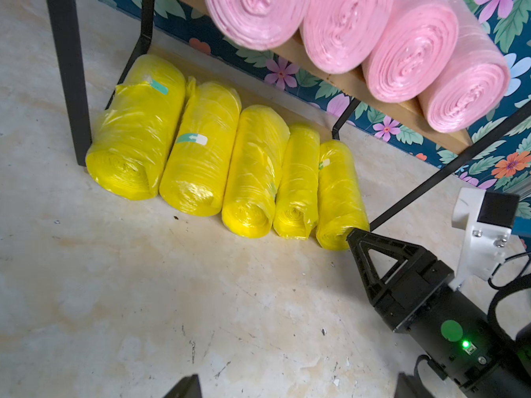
(1) Which direction, right or left as seen in the image, should the shelved yellow roll at (261, 139) be nudged to get it closer to the pink roll at (470, 86)?
A: right
B: left
Solution: A: right
(2) If the pink roll at (470, 86) drifted to the left in the image and the shelved yellow roll at (261, 139) didn't move, would the two get closer horizontally?
A: no
B: yes
Solution: B: yes
